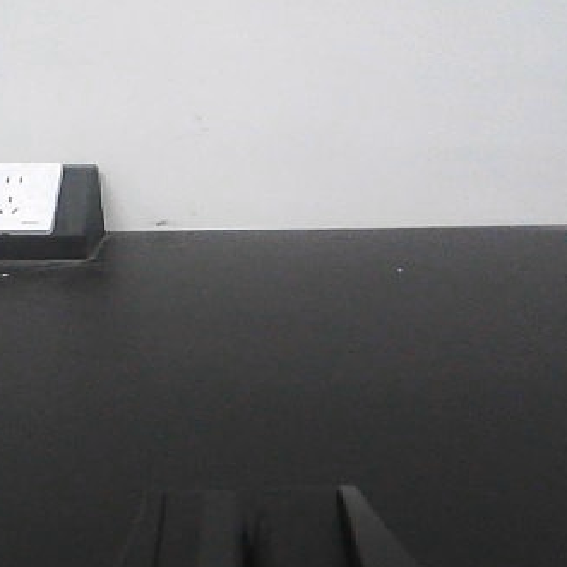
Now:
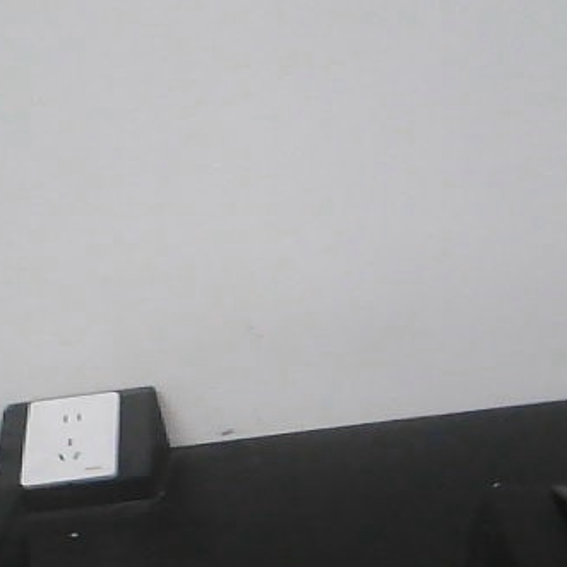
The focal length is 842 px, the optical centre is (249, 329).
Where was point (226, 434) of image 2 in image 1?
[160, 224]
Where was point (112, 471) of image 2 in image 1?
[47, 227]
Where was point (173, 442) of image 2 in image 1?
[108, 226]
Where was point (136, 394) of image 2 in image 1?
[79, 169]
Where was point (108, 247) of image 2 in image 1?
[69, 16]
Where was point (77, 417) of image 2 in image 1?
[19, 180]
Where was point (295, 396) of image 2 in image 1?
[229, 195]
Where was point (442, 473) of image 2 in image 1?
[354, 262]
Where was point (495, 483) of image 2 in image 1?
[400, 272]
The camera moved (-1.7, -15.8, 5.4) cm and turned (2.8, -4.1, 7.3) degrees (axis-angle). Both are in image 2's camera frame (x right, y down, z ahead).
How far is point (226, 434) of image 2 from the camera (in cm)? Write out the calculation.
Same point in image 1: (160, 224)
Lens distortion: small
Corrected for the turn = (160, 224) rotated by (-2.8, 4.1, -7.3) degrees = (211, 274)
Shift in y = 274 - 434 = -160 px
Pixels from centre = 274 - 329 = -55 px
Depth = (focal length * move down - pixels from centre * move ahead) / shift = (842 * (-15.8) - (-55) * 5.4) / (-160) = (-13303.6 - (-297)) / (-160) = -13006.6 / (-160) = 81.3 cm
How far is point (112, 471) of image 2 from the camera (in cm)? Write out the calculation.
Same point in image 1: (47, 227)
Lens distortion: small
Corrected for the turn = (47, 227) rotated by (-2.8, 4.1, -7.3) degrees = (102, 292)
Shift in y = 292 - 471 = -179 px
Pixels from centre = 292 - 329 = -37 px
Depth = (focal length * move down - pixels from centre * move ahead) / shift = (842 * (-15.8) - (-37) * 5.4) / (-179) = (-13303.6 - (-199.8)) / (-179) = -13103.8 / (-179) = 73.2 cm
